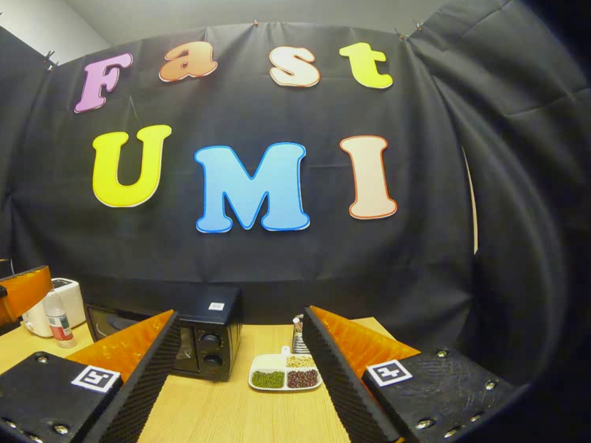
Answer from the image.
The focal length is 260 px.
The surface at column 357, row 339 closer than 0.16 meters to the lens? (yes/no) Yes.
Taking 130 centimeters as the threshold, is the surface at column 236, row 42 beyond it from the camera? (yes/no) No.
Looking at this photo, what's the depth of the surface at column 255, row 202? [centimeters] Roughly 75.9 centimeters.
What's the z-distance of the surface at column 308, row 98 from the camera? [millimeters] Roughly 806 millimeters.
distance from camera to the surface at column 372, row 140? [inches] Roughly 32.3 inches.
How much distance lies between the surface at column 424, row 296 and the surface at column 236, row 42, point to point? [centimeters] Roughly 134.0 centimeters.
